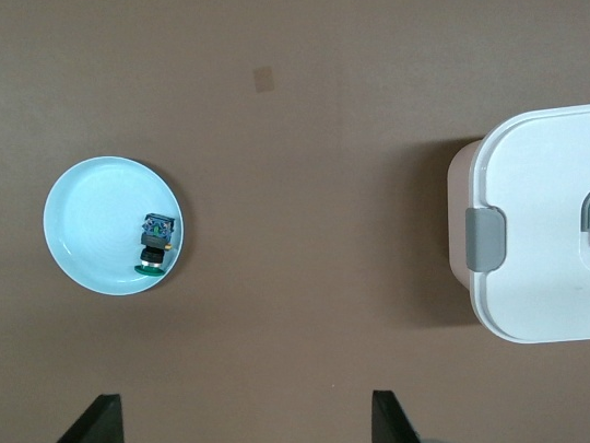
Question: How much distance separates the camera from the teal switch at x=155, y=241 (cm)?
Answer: 53.7 cm.

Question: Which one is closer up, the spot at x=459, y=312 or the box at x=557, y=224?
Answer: The box at x=557, y=224, I think.

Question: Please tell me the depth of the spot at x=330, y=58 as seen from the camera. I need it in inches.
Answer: The depth is 21.5 in.

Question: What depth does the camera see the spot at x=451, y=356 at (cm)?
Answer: About 60.5 cm from the camera.

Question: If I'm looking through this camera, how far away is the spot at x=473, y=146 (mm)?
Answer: About 477 mm.

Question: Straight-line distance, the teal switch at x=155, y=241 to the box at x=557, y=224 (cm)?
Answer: 45.3 cm or so.

